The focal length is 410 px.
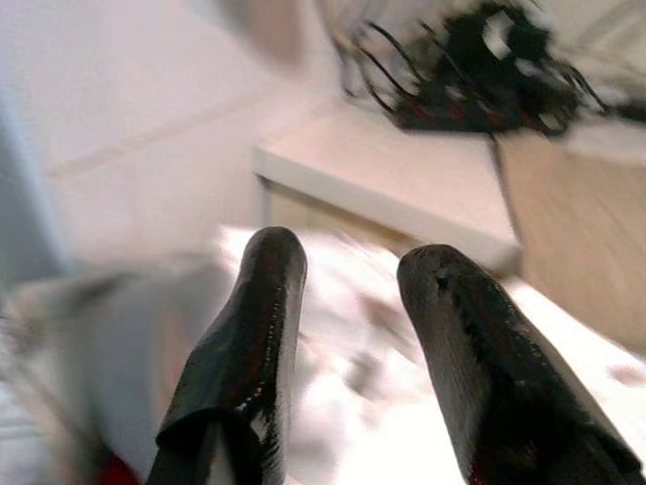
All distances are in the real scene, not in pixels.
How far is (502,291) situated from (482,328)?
0.012 meters

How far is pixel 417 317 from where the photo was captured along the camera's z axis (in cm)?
9.2

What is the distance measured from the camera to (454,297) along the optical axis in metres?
0.074

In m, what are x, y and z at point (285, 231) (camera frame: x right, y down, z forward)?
(-0.010, -0.002, 0.108)

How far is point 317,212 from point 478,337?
1.387 ft

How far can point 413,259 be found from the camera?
0.098 m

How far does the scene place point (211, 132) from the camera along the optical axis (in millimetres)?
406

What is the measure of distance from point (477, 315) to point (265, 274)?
0.037 metres

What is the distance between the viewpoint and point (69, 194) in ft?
0.950

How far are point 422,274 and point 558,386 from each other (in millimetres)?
37

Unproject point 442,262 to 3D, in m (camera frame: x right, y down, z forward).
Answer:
(0.025, 0.005, 0.084)

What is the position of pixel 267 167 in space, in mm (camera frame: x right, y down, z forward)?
(-65, -83, 482)

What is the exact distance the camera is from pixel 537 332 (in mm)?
65

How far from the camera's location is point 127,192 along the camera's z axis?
337mm

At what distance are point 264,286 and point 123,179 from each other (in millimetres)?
305

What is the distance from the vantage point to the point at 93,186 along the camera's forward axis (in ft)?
1.005

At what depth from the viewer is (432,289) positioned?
0.083 m
